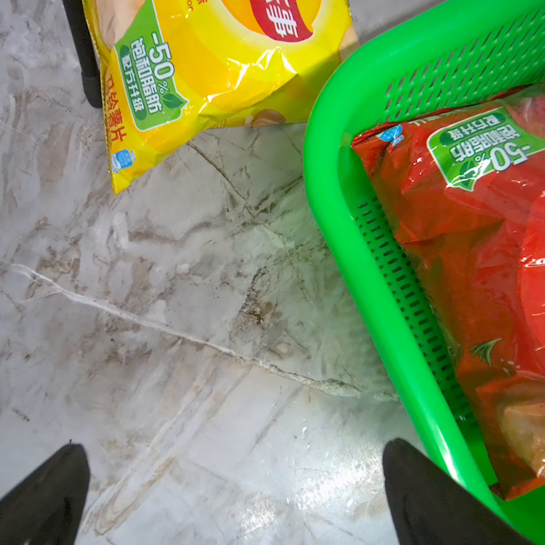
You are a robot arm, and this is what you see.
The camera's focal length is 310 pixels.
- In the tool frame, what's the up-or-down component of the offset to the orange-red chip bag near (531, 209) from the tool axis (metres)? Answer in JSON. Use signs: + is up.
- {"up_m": 0.051}
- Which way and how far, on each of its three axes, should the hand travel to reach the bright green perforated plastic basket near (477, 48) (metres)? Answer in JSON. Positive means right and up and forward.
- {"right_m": 0.131, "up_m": 0.120, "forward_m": 0.139}
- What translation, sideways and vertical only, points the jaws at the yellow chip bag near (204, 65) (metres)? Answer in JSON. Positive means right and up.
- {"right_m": -0.017, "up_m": 0.114}
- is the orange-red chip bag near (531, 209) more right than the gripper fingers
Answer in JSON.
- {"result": true}
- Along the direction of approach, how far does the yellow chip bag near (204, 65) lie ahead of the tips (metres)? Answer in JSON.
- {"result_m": 0.153}
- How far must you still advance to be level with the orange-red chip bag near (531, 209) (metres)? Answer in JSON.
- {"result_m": 0.088}
